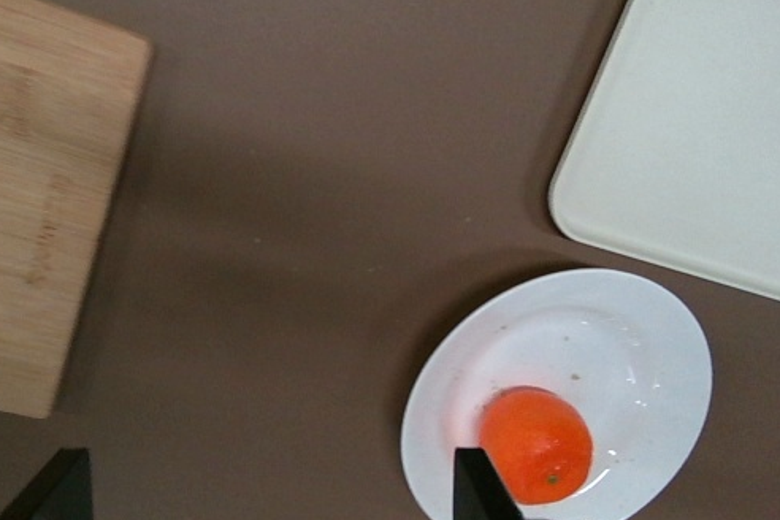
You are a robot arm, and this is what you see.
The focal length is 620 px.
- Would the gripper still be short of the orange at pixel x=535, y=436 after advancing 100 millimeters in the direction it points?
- yes
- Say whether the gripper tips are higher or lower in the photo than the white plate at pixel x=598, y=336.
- lower
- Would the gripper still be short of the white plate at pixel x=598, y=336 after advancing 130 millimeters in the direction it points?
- yes
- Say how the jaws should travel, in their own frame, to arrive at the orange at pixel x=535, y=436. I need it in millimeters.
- right: 155 millimeters, down: 94 millimeters and forward: 228 millimeters
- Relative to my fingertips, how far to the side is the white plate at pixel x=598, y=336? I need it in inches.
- right: 8 inches
